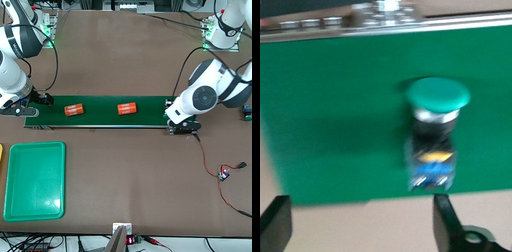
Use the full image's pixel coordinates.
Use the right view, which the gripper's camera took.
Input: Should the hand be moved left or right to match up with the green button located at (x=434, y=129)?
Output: right
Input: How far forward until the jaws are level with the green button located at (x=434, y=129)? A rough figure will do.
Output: 2 inches
